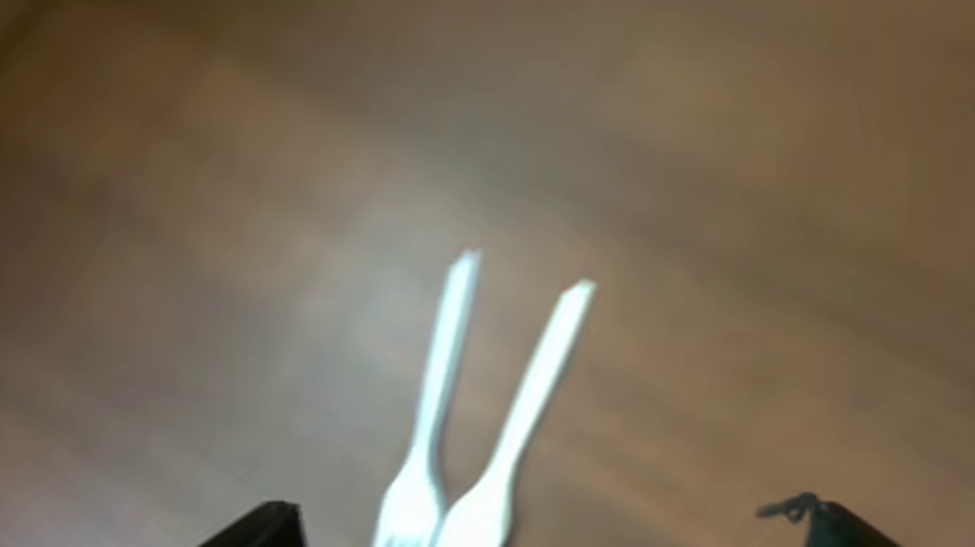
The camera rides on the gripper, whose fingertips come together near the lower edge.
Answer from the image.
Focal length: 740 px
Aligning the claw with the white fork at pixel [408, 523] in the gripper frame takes 72 millimetres left and 190 millimetres down.
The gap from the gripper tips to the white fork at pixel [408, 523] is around 282 millimetres.
